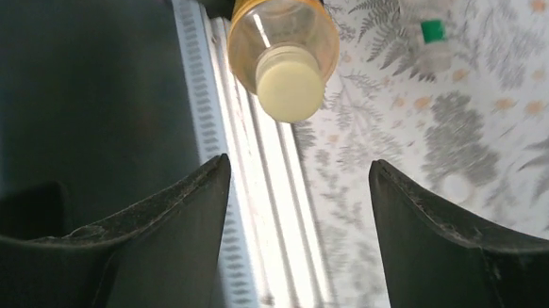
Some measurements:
After the green cap at column 432, row 31 and the pale yellowish cap at column 291, row 85 trade places, the green cap at column 432, row 31 ends up on which side of where it started in the image, right or left?

left

In standard pixel coordinates, does the pale yellowish cap at column 291, row 85 have a smaller x-coordinate than the green cap at column 432, row 31?

yes

If the pale yellowish cap at column 291, row 85 and the green cap at column 432, row 31 swapped places, would the pale yellowish cap at column 291, row 85 look smaller to the camera afterward?

yes

Suppose a laser rangefinder on the camera measures both. Which reflection returns sooner, the pale yellowish cap at column 291, row 85 or the green cap at column 432, row 31?

the pale yellowish cap

